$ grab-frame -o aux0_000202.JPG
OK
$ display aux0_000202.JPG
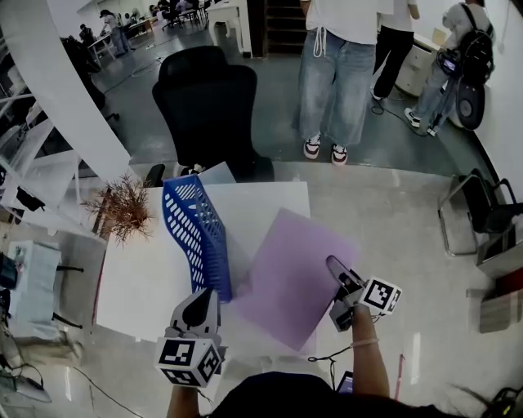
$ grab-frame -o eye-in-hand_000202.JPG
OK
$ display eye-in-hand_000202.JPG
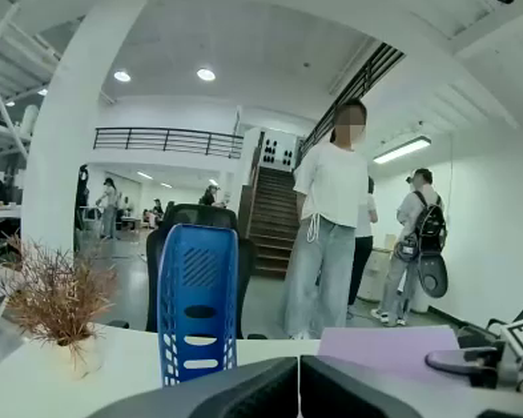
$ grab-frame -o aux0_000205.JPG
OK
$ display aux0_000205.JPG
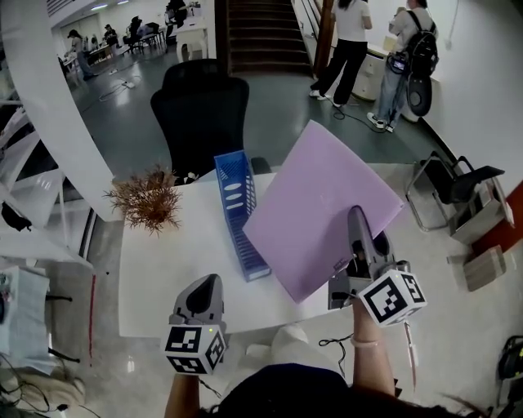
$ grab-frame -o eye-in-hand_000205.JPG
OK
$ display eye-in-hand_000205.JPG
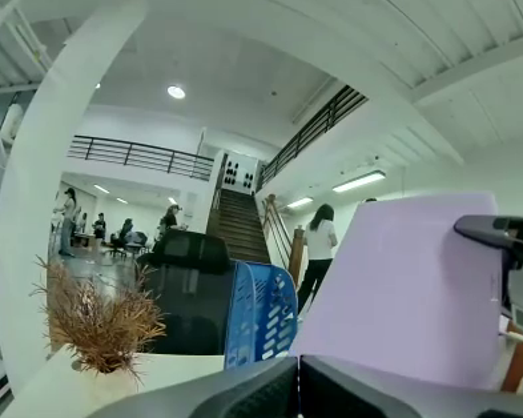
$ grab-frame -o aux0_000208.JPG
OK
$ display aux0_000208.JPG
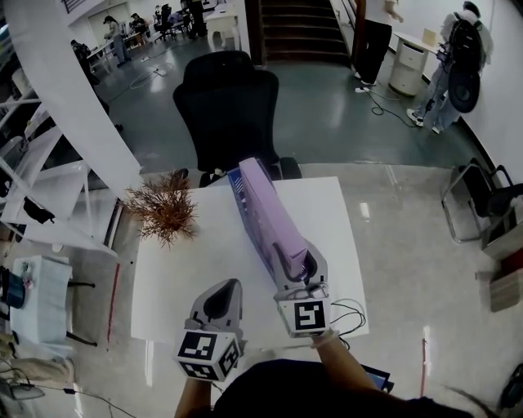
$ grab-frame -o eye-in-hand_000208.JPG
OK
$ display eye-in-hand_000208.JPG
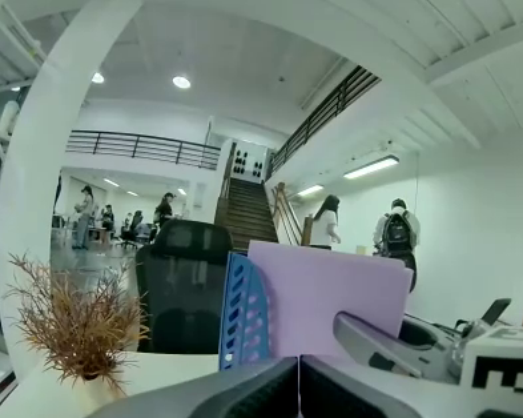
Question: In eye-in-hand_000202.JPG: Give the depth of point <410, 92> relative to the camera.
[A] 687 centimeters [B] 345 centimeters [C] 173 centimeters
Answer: C

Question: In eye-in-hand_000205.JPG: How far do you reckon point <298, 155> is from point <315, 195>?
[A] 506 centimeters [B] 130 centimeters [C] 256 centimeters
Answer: B

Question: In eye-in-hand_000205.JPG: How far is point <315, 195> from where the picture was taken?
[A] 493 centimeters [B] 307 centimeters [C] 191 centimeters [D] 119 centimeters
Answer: A

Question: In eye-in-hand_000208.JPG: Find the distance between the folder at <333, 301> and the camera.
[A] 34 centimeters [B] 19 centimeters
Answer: B

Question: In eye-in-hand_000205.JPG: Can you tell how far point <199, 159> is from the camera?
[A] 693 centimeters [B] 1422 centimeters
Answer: A

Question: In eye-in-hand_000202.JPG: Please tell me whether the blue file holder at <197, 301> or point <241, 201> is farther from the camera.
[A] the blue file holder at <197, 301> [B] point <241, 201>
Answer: B

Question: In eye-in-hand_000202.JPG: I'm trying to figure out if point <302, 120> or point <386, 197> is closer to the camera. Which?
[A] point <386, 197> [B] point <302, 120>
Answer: A

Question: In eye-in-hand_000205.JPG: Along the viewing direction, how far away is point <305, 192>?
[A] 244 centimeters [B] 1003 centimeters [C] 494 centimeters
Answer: C

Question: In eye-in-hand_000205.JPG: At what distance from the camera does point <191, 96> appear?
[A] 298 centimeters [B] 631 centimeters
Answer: B

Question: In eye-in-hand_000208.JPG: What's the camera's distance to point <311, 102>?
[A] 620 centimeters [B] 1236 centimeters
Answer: A

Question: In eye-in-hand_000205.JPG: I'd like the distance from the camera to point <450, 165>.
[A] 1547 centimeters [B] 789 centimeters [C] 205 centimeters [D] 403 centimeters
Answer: C

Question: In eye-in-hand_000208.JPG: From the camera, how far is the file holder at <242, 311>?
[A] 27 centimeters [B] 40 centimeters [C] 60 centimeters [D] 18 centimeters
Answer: A

